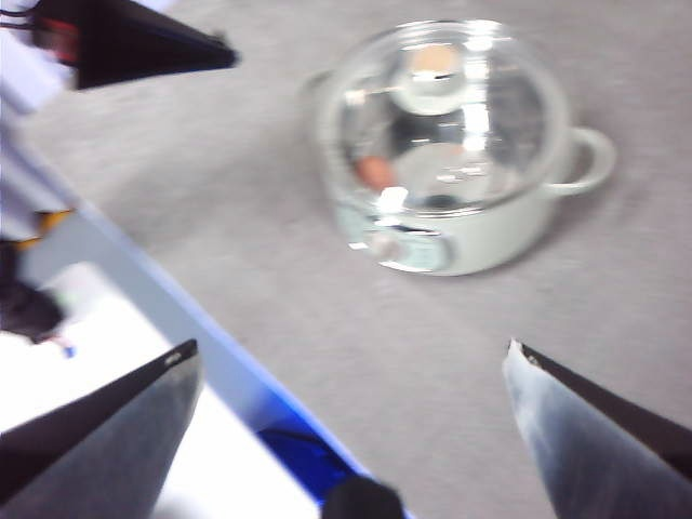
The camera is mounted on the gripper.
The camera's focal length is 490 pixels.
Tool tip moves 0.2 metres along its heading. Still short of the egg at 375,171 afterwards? yep
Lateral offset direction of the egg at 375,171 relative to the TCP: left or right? Right!
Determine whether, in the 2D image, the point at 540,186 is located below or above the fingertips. Above
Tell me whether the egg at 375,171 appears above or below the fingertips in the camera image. Above
